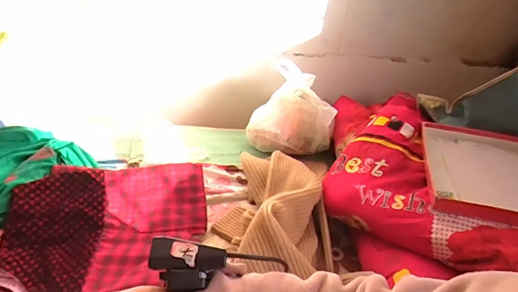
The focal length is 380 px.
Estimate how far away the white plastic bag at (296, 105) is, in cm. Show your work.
Opposite edges: (292, 61), (257, 150)
Physical size ≈ 25.3 cm
Size in the image = √((292 − 257)² + (150 − 61)²) = 96 px
Distance = focal length × physical size ÷ size in the image = 380 × 25.3 ÷ 96 = 100.1 cm
